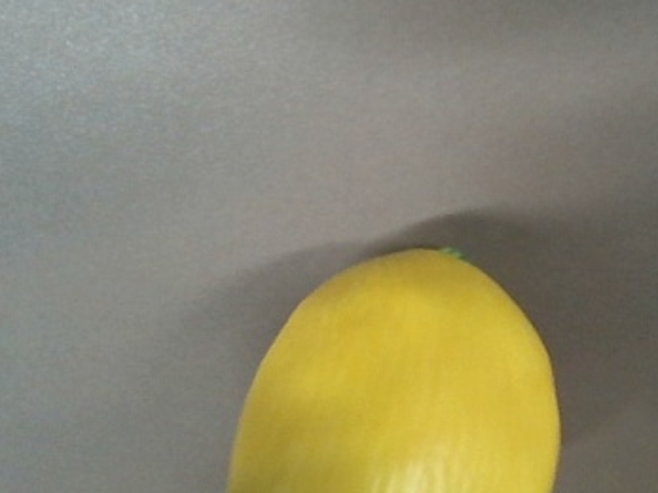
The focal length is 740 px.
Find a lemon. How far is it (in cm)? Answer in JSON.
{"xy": [391, 474], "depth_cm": 12.5}
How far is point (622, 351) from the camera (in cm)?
18.6
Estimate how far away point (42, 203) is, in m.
0.175
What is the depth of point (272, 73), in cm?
16.5
